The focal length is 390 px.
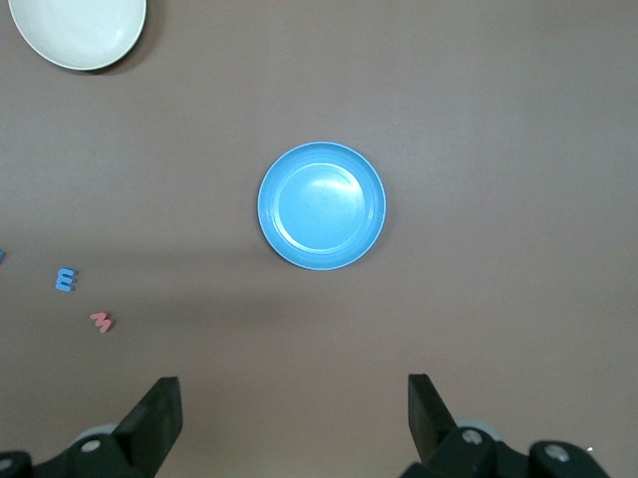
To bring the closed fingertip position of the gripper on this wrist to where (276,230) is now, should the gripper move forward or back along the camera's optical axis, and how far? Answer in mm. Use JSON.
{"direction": "forward", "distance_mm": 447}

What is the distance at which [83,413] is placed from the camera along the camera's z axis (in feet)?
2.152

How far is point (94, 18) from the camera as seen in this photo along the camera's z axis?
0.578m

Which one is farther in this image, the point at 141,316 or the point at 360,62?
the point at 141,316

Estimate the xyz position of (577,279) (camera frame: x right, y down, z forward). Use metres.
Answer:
(0.425, 0.064, 0.633)

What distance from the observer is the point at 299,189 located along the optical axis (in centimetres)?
61.0

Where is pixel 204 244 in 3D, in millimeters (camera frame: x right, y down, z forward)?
(-188, 6, 624)

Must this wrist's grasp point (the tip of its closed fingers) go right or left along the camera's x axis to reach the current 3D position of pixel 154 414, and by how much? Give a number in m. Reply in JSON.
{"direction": "left", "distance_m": 0.044}

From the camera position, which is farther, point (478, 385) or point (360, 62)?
point (478, 385)

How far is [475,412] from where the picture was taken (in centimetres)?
65.8

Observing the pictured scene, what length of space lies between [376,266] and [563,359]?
0.361 m

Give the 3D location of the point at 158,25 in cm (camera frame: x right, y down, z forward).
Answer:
(-25.0, -33.1, 58.6)

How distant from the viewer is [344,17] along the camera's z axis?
1.925 feet

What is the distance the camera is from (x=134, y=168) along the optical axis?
610 mm

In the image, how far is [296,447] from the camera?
2.179 feet

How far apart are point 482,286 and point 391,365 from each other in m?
0.202

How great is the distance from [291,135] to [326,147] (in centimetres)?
6.1

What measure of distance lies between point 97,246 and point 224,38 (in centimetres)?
38.9

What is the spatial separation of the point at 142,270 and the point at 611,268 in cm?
77.3

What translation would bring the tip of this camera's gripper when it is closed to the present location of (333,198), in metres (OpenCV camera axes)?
(0.030, -0.126, 0.448)

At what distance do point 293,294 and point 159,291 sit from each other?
0.220 m

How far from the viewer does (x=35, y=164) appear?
60.8 centimetres

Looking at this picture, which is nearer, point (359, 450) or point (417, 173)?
point (417, 173)

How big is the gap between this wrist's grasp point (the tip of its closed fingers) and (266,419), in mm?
559

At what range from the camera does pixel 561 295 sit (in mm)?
636
